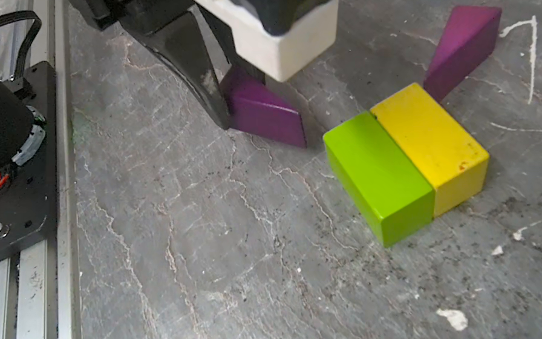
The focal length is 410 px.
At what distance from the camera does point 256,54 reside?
0.481ft

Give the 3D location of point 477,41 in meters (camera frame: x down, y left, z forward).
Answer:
(-0.068, -0.120, 0.240)

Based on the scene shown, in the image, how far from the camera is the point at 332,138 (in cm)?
22.2

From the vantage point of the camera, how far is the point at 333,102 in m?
0.277

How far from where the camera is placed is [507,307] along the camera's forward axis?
6.98 inches

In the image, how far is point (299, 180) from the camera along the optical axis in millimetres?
250

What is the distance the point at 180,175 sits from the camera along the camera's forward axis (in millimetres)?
283

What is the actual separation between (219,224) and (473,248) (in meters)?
0.142

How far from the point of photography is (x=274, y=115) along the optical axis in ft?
0.777

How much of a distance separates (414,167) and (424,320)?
0.067 m

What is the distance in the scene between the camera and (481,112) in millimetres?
238

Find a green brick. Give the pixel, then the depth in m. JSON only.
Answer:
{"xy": [376, 175], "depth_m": 0.201}

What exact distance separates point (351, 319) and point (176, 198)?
13.8cm

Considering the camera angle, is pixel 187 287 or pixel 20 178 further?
pixel 20 178

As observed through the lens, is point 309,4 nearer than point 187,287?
Yes

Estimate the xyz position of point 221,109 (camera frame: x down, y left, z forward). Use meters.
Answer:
(-0.032, 0.029, 0.244)

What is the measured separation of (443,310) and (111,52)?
1.170ft

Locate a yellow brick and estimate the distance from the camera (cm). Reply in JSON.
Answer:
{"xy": [432, 143], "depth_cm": 20.1}

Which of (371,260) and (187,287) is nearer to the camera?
(371,260)
